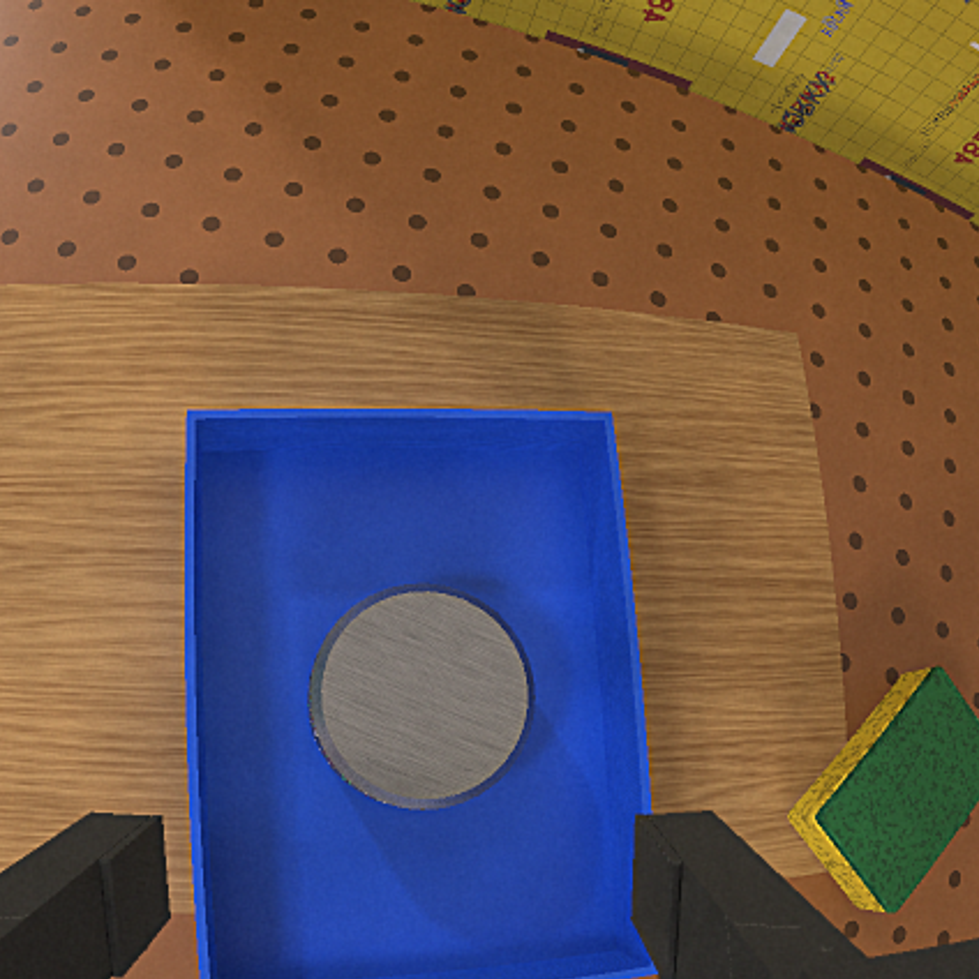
Operator: Please identify which of the sponge and the can is closest to the gripper fingertips.
Robot: Go with the can.
Operator: Do I correct left or right to get aligned with the tray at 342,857?
Robot: Should be left.
Operator: For alignment with the point at 176,460, would you move the gripper left or right?
Robot: Confirmed: left.
